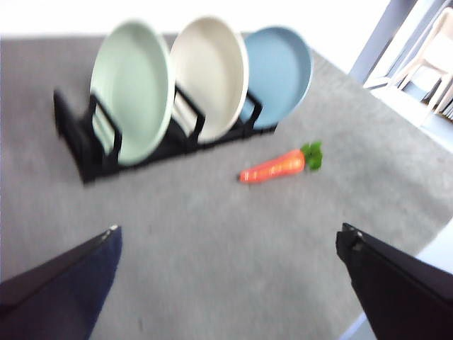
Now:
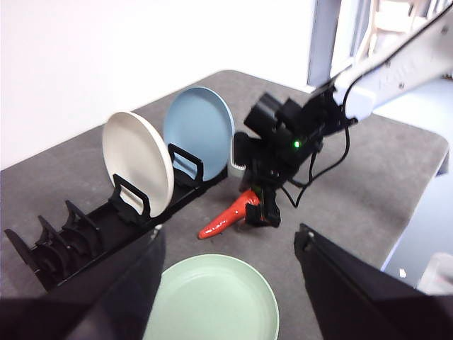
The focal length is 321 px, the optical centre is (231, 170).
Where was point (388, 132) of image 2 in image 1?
[431, 152]
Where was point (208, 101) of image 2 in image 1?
[291, 47]
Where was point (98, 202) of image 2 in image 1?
hidden
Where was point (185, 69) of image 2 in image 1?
[252, 14]
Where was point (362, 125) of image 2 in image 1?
[408, 136]
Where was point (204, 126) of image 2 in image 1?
[274, 72]
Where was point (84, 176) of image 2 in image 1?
hidden
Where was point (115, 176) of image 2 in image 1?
[175, 84]
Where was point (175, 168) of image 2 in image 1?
hidden
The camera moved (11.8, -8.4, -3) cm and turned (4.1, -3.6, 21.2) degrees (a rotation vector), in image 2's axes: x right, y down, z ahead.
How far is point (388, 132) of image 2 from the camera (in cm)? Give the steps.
Match in image 1: (431, 152)
Lens distortion: small
With the camera's turn undone = (431, 152) rotated by (-4.1, 3.6, -21.2) degrees = (441, 97)
Shift in x = 441 − 388 = 53 px
Pixels from centre = 441 − 231 = 210 px
Depth = (focal length × move right − pixels from centre × move ahead) ÷ shift = (321 × 11.8 − 210 × (-3)) ÷ 53 = (3787.8 − (-630)) ÷ 53 = 4417.8 ÷ 53 = 83.4 cm
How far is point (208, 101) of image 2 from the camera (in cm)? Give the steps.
Match in image 1: (291, 47)
Lens distortion: small
With the camera's turn undone = (291, 47) rotated by (-4.1, 3.6, -21.2) degrees = (266, 55)
Shift in x = 266 − 208 = 58 px
Pixels from centre = 266 − 231 = 35 px
Depth = (focal length × move right − pixels from centre × move ahead) ÷ shift = (321 × 11.8 − 35 × (-3)) ÷ 58 = (3787.8 − (-105)) ÷ 58 = 3892.8 ÷ 58 = 67.1 cm
